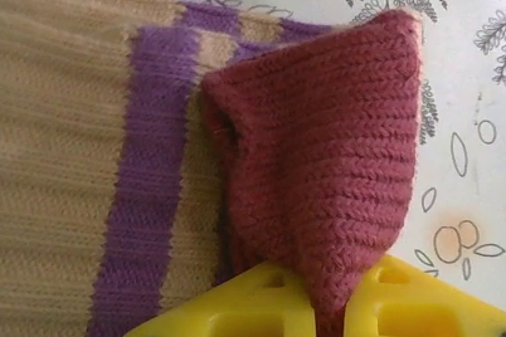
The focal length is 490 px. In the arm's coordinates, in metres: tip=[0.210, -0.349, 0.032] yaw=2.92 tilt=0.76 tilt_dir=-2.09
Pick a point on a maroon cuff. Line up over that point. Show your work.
Maroon cuff: at (323, 138)
Where the gripper would land: (308, 275)
Error right in the picture ≈ -0.005 m (measured parallel to the ground, though from here the point appears right of the landing spot)
Error up in the picture ≈ 0.024 m
Picture right, in the arm's axes = (cos(yaw), sin(yaw)) = (cos(2.92), sin(2.92)) = (-0.976, 0.220)
Picture up, in the arm's axes = (-sin(yaw), cos(yaw)) = (-0.220, -0.976)
Move = error right · picture right + error up · picture up = -0.005 · (-0.976, 0.220) + 0.024 · (-0.220, -0.976) = (0.000, -0.025) m
New position = tip + move = (0.210, -0.349) + (0.000, -0.025) = (0.210, -0.374) m
Length of the move = √(0.000² + (-0.025)²) = 0.025 m
Already lined up (within 0.02 m)? 0.025 ≥ 0.02, so no
